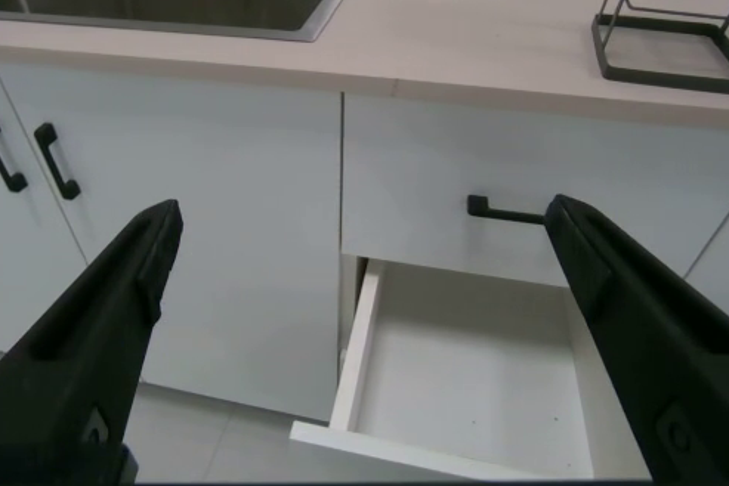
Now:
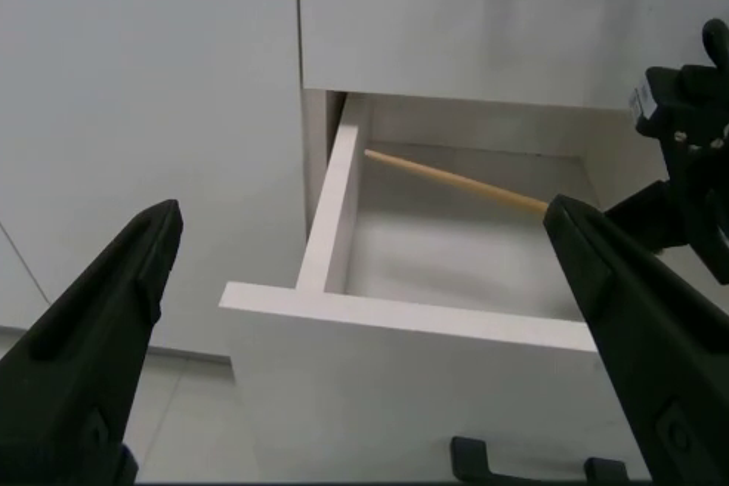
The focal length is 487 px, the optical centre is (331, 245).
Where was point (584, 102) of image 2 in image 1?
[537, 281]
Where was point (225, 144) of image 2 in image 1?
[282, 279]
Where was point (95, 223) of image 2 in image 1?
[180, 315]
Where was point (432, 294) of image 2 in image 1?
[426, 393]
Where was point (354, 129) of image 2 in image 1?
[375, 277]
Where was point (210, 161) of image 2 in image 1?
[271, 288]
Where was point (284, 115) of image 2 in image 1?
[326, 268]
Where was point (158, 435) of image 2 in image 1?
[211, 465]
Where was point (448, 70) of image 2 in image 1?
[442, 255]
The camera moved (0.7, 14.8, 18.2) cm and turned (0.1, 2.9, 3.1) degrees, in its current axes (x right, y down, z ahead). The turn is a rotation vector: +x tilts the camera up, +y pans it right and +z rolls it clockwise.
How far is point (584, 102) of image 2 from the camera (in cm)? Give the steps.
Same point in image 1: (537, 281)
Lens distortion: small
With the camera's turn undone = (537, 281) rotated by (-0.1, -2.9, -3.1) degrees = (510, 271)
Disparity in y = 271 − 102 = 169 px
Pixels from centre = 271 − 245 = 26 px
Depth = (focal length × move down − pixels from centre × move ahead) ÷ disparity = (487 × 14.8 − 26 × 18.2) ÷ 169 = (7207.6 − 473.2) ÷ 169 = 6734.4 ÷ 169 = 39.8 cm
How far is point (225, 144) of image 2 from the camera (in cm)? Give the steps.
Same point in image 1: (282, 279)
Lens distortion: small
With the camera's turn undone = (282, 279) rotated by (-0.1, -2.9, -3.1) degrees = (259, 283)
Disparity in y = 283 − 144 = 139 px
Pixels from centre = 283 − 245 = 38 px
Depth = (focal length × move down − pixels from centre × move ahead) ÷ disparity = (487 × 14.8 − 38 × 18.2) ÷ 139 = (7207.6 − 691.6) ÷ 139 = 6516 ÷ 139 = 46.9 cm
